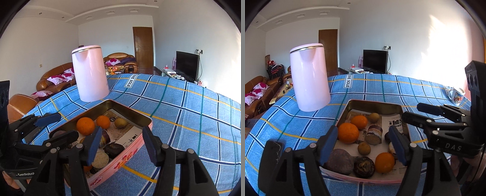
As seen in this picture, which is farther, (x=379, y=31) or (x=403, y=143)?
(x=379, y=31)

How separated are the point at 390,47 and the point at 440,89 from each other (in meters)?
1.42

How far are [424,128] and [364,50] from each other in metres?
2.18

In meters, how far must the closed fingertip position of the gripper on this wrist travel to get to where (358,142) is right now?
0.08

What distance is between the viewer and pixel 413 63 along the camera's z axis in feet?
3.90

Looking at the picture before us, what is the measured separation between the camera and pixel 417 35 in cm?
91.9

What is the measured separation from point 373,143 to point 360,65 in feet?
7.81

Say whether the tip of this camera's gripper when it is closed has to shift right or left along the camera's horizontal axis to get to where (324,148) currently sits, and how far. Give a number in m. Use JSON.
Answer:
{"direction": "left", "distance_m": 0.034}

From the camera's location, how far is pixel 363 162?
0.13 meters

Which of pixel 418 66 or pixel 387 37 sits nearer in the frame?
pixel 418 66

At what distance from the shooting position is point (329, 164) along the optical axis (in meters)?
0.10

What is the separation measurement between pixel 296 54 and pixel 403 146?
11.95 inches

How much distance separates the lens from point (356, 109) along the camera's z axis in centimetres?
27.8

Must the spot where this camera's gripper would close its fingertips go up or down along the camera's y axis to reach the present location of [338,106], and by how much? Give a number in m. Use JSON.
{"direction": "up", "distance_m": 0.024}

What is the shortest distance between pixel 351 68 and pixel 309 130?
2.27 metres

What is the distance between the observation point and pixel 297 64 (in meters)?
0.20

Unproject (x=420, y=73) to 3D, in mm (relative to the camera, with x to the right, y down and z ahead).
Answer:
(868, -454, 1154)

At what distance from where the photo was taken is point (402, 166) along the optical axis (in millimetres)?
136

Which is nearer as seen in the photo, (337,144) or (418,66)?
(337,144)

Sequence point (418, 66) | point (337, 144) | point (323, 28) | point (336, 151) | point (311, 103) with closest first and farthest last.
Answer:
point (336, 151), point (337, 144), point (311, 103), point (418, 66), point (323, 28)

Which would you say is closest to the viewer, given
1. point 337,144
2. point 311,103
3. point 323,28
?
point 337,144

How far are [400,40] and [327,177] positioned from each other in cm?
178.1

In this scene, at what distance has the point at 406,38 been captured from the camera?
3.605 ft

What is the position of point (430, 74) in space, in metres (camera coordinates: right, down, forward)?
(0.968, -0.407, 1.000)

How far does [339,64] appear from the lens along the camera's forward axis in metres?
4.09

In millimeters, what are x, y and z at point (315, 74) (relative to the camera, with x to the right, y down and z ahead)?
(-143, -87, 241)

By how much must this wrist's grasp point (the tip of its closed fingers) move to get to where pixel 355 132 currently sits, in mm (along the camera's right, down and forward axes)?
(-14, 24, 50)
